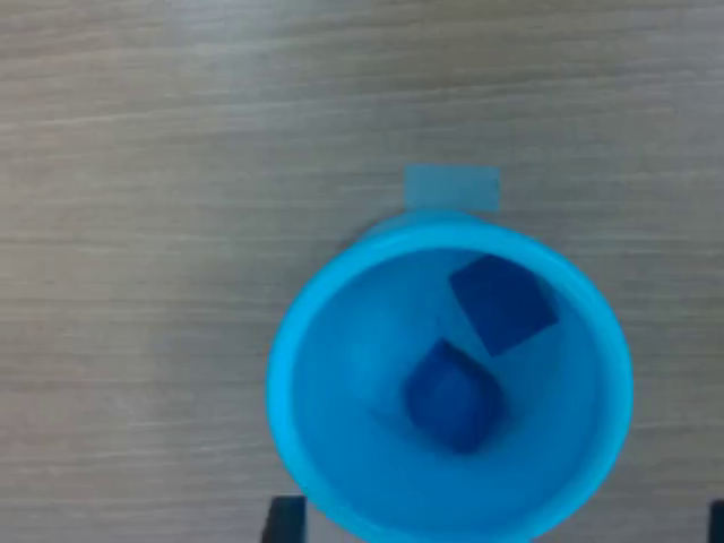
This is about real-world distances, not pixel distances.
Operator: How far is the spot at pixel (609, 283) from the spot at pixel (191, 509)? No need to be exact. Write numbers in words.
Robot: nineteen centimetres
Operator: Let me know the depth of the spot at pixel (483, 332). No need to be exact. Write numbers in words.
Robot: twenty-four centimetres
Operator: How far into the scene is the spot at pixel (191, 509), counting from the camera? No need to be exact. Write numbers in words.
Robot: twenty-nine centimetres
